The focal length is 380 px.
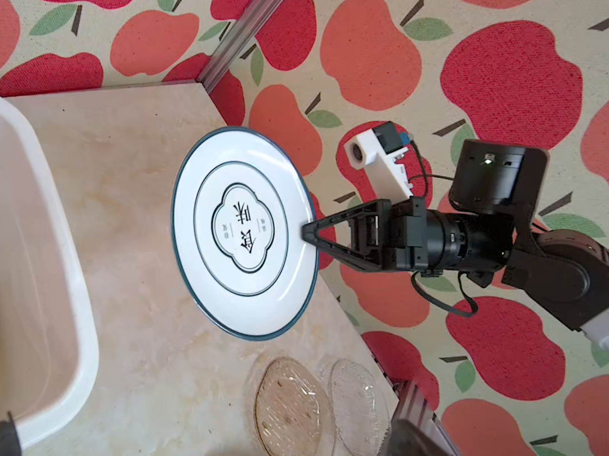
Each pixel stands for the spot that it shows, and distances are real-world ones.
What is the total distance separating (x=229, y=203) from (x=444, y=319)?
1.872 ft

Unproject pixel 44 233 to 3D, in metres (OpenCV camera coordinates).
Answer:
(-0.182, 0.004, 0.230)

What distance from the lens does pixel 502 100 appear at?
0.645 meters

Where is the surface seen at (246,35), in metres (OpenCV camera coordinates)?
(-0.116, -0.352, 0.730)

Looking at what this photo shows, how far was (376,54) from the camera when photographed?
0.685 m

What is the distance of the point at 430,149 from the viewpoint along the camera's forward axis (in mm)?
701

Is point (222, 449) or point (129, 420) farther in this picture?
point (222, 449)

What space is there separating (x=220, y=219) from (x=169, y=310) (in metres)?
0.212

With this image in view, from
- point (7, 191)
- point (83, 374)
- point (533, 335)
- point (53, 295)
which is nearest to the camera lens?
point (83, 374)

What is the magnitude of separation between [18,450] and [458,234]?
40.5 centimetres

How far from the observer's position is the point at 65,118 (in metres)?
0.472

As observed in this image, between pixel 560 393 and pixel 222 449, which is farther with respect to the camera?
pixel 560 393

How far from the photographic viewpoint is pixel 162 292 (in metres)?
0.477

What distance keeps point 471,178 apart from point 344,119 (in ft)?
1.163

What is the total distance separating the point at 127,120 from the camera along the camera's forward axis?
56.0cm

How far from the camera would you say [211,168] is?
31.8 cm

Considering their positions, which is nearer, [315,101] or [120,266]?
[120,266]

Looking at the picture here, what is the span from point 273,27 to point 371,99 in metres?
0.229

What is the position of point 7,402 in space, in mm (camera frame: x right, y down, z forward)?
(-242, 137, 262)

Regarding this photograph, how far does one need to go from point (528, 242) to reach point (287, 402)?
0.350 meters

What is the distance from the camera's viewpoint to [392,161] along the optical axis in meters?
0.422

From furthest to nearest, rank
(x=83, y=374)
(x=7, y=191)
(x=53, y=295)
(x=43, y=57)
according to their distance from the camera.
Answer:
(x=43, y=57) > (x=7, y=191) > (x=53, y=295) > (x=83, y=374)

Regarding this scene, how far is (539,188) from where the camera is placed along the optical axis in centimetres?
41.3
